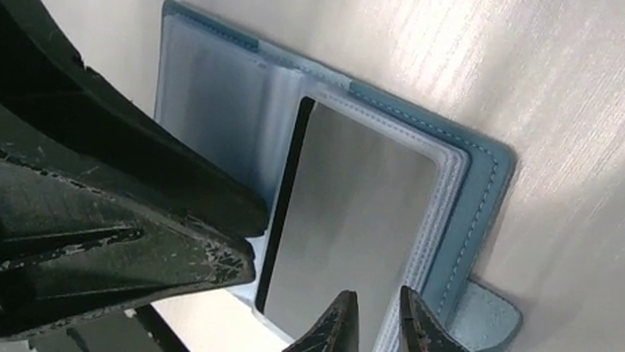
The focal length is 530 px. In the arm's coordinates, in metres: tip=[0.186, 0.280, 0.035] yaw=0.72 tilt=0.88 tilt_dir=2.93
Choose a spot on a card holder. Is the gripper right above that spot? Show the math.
Card holder: at (232, 88)
Spot straight below the gripper: (411, 286)
Error right in the image ~ -0.076 m
Error up in the image ~ 0.061 m
Image right, in the arm's axes = (cos(yaw), sin(yaw)) = (cos(0.72), sin(0.72)) = (0.752, 0.659)
Image up, in the arm's axes = (-sin(yaw), cos(yaw)) = (-0.659, 0.752)
Move = error right * image right + error up * image up = -0.076 * (0.752, 0.659) + 0.061 * (-0.659, 0.752) = (-0.097, -0.004) m
New position = tip + move = (0.186, 0.280) + (-0.097, -0.004) = (0.089, 0.276) m
Length of the move = sqrt((-0.097)**2 + (-0.004)**2) = 0.097 m
Lined up (within 0.02 m)? 0.097 >= 0.02, so no
